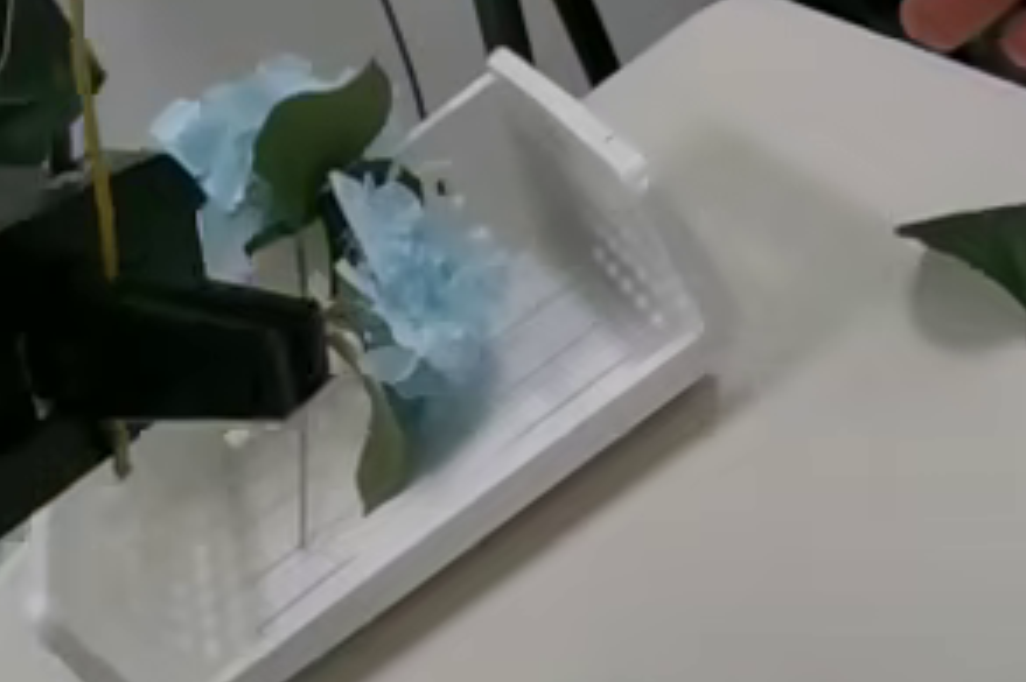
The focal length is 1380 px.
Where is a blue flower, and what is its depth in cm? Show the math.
Location: (435, 295)
Endpoints: (419, 197), (436, 392)
Span in pixels = sqrt((436 - 419)^2 + (392 - 197)^2) = 196 px
Real span: about 10.9 cm
Distance from the camera = focal length * real span / span in pixels = 1380 * 10.9 / 196 = 76.7 cm
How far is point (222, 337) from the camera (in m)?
0.294
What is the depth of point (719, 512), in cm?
62.1
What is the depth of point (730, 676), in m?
0.547
